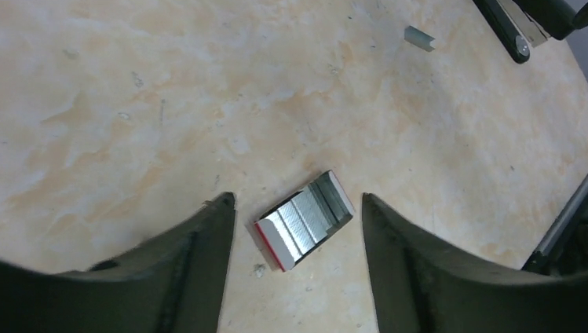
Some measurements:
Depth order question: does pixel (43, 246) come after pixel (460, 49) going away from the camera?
No
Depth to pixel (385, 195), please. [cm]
Estimated at 28.7 cm.
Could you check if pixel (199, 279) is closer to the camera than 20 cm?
Yes
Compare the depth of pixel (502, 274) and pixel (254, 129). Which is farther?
Farther: pixel (254, 129)
